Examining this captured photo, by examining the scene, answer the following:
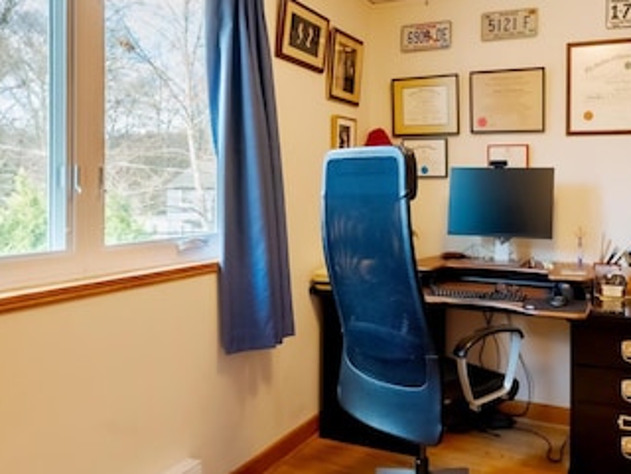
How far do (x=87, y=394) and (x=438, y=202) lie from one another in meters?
1.89

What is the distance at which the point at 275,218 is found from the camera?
2.15 m

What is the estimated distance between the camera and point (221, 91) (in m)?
2.02

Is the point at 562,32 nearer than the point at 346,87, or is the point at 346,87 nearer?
the point at 562,32

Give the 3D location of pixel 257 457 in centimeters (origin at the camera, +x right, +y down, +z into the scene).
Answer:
(-21, 93, 232)

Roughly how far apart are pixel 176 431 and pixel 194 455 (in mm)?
144

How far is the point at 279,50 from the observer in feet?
7.75

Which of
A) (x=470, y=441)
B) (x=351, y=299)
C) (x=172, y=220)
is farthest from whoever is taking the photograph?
(x=470, y=441)

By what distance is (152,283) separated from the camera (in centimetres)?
188

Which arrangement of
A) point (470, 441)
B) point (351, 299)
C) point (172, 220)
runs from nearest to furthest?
1. point (351, 299)
2. point (172, 220)
3. point (470, 441)

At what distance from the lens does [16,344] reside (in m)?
1.56

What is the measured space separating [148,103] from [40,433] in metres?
1.07

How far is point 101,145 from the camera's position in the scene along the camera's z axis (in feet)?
5.91

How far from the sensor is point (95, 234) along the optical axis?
5.90 ft

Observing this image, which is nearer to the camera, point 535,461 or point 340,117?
point 535,461

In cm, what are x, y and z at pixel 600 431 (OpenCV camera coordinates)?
(116, 80, 188)

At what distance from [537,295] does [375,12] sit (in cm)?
194

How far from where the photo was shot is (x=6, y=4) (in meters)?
1.59

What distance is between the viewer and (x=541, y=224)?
2.30 meters

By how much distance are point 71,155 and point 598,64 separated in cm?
228

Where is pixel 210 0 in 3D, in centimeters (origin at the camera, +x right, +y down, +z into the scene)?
(-37, -89, 203)

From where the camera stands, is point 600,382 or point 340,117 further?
point 340,117

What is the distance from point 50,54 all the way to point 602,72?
7.49 feet
